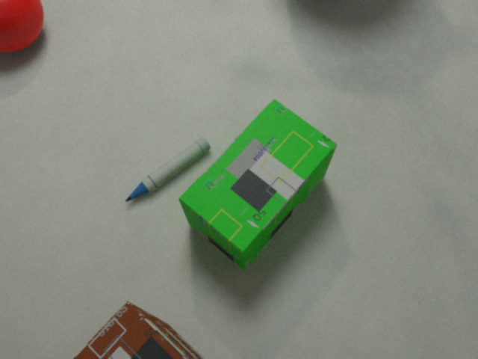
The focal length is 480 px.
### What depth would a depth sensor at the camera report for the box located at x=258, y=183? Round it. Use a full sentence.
Relative to the camera, the box located at x=258, y=183 sits at a depth of 15 inches.

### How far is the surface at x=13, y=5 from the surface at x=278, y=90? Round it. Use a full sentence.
The distance from the surface at x=13, y=5 to the surface at x=278, y=90 is 11 inches.

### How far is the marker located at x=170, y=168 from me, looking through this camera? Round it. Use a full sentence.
Relative to the camera, the marker located at x=170, y=168 sits at a depth of 18 inches.

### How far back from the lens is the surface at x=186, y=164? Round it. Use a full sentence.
The estimated depth of the surface at x=186, y=164 from the camera is 19 inches.

